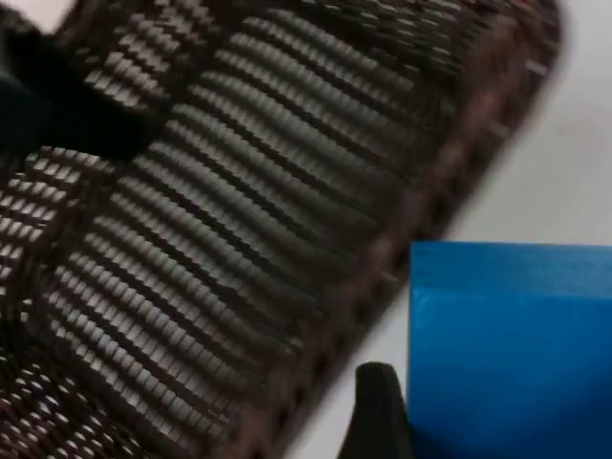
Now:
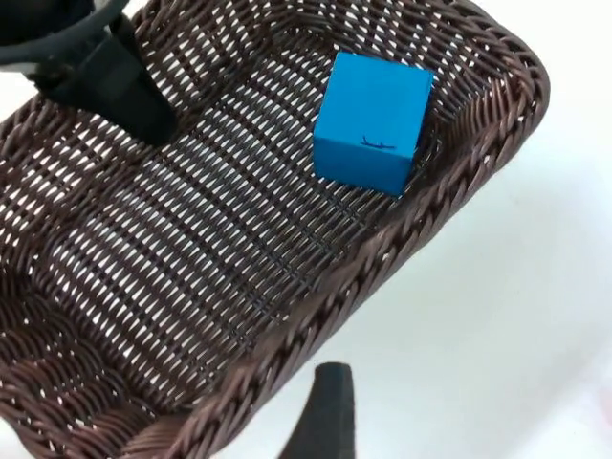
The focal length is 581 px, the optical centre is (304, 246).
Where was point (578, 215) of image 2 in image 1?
out of view
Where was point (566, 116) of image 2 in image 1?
out of view
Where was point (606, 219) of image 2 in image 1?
out of view
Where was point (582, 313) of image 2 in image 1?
out of view
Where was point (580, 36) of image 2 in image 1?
out of view
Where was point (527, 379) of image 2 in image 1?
hidden
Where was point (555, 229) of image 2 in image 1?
out of view
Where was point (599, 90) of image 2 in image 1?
out of view
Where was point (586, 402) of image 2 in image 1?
out of view
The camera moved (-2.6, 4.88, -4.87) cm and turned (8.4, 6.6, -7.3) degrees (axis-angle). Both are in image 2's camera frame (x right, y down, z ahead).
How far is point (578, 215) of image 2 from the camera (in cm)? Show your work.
Match in image 1: out of view, so can't triangulate
Depth: about 47.2 cm
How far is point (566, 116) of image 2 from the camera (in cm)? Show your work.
Match in image 1: out of view, so can't triangulate
Depth: about 50.9 cm
